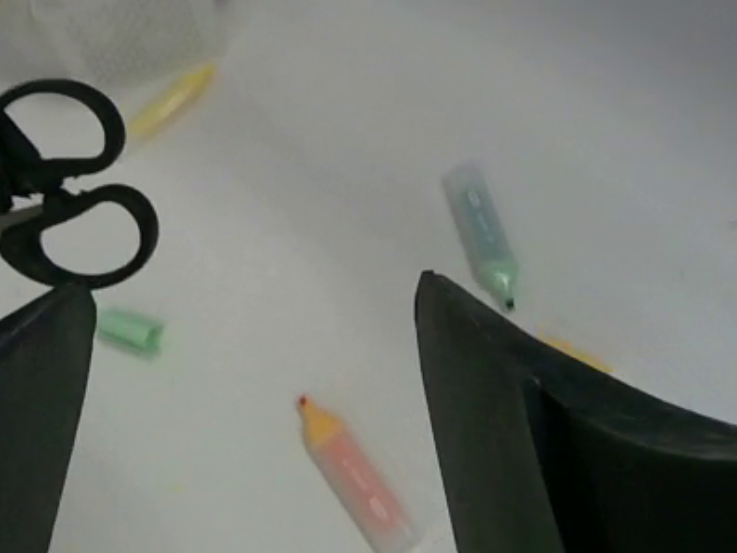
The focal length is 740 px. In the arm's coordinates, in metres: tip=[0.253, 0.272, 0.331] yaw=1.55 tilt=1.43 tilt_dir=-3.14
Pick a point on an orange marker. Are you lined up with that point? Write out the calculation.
Orange marker: at (347, 468)
Spot straight below the gripper: (353, 519)
Offset right in the picture ≈ -0.001 m
Offset up in the picture ≈ 0.026 m
Picture right, in the arm's axes = (cos(yaw), sin(yaw)) = (cos(1.55), sin(1.55)) = (0.021, 1.000)
Picture up, in the arm's axes = (-sin(yaw), cos(yaw)) = (-1.000, 0.021)
Move = offset right · picture right + offset up · picture up = -0.001 · (0.021, 1.000) + 0.026 · (-1.000, 0.021) = (-0.026, 0.000) m
New position = tip + move = (0.253, 0.272) + (-0.026, 0.000) = (0.227, 0.272) m
Length of the move = √((-0.026)² + 0.000²) = 0.026 m
Lined up (within 0.02 m)? 0.026 ≥ 0.02, so no
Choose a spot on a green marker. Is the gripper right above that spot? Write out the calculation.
Green marker: at (484, 239)
Spot straight below the gripper: (353, 519)
Offset right in the picture ≈ 0.095 m
Offset up in the picture ≈ 0.162 m
Picture right, in the arm's axes = (cos(yaw), sin(yaw)) = (cos(1.55), sin(1.55)) = (0.021, 1.000)
Picture up, in the arm's axes = (-sin(yaw), cos(yaw)) = (-1.000, 0.021)
Move = offset right · picture right + offset up · picture up = 0.095 · (0.021, 1.000) + 0.162 · (-1.000, 0.021) = (-0.160, 0.098) m
New position = tip + move = (0.253, 0.272) + (-0.160, 0.098) = (0.093, 0.370) m
Length of the move = √((-0.160)² + 0.098²) = 0.188 m
Lined up (within 0.02 m)? 0.188 ≥ 0.02, so no
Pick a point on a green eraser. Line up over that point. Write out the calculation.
Green eraser: at (123, 328)
Spot straight below the gripper: (353, 519)
Offset right in the picture ≈ -0.138 m
Offset up in the picture ≈ 0.114 m
Picture right, in the arm's axes = (cos(yaw), sin(yaw)) = (cos(1.55), sin(1.55)) = (0.021, 1.000)
Picture up, in the arm's axes = (-sin(yaw), cos(yaw)) = (-1.000, 0.021)
Move = offset right · picture right + offset up · picture up = -0.138 · (0.021, 1.000) + 0.114 · (-1.000, 0.021) = (-0.117, -0.136) m
New position = tip + move = (0.253, 0.272) + (-0.117, -0.136) = (0.136, 0.136) m
Length of the move = √((-0.117)² + (-0.136)²) = 0.179 m
Lined up to begin with (within 0.02 m)? 0.179 ≥ 0.02, so no
